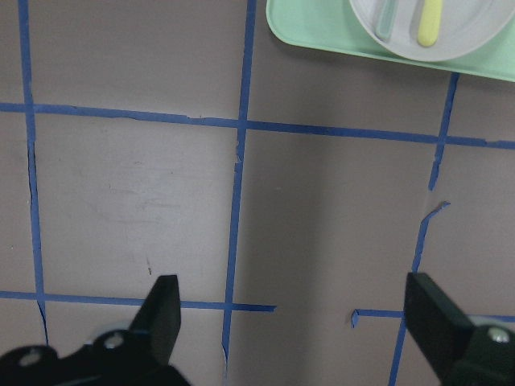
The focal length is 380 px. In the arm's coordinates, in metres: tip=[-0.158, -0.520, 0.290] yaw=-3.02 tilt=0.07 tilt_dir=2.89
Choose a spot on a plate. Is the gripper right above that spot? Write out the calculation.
Plate: pixel (471, 22)
Going straight down, the gripper lands at: (263, 167)
Offset right in the picture ≈ 0.233 m
Offset up in the picture ≈ 0.157 m
Picture right, in the arm's axes = (cos(yaw), sin(yaw)) = (cos(-3.02), sin(-3.02)) = (-0.993, -0.121)
Picture up, in the arm's axes = (-sin(yaw), cos(yaw)) = (0.121, -0.993)
Move = offset right * picture right + offset up * picture up = 0.233 * (-0.993, -0.121) + 0.157 * (0.121, -0.993) = (-0.212, -0.184) m
Goal = tip + move = (-0.158, -0.520) + (-0.212, -0.184) = (-0.370, -0.704) m
Distance to move = sqrt((-0.212)^2 + (-0.184)^2) = 0.281 m
Lined up (within 0.02 m)? 0.281 >= 0.02, so no
